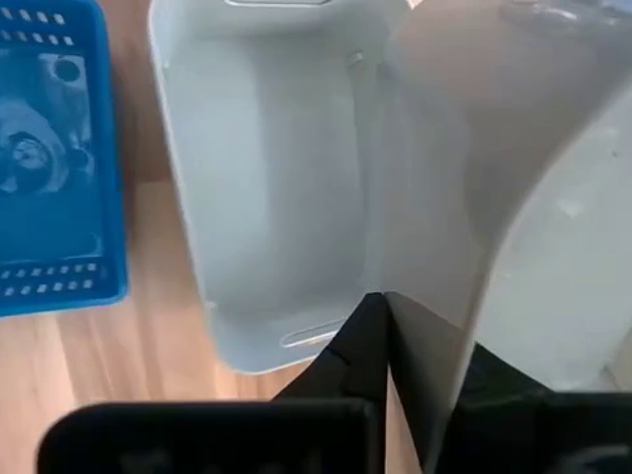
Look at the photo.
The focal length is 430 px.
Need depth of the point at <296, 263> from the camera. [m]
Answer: 0.340 m
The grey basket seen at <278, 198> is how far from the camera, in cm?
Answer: 32.8 cm
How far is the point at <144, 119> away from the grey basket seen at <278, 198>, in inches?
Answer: 4.1 in
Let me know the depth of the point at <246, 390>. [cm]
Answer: 33.9 cm
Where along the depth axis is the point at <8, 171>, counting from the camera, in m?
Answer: 0.265 m
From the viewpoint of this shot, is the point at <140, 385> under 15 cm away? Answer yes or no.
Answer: No
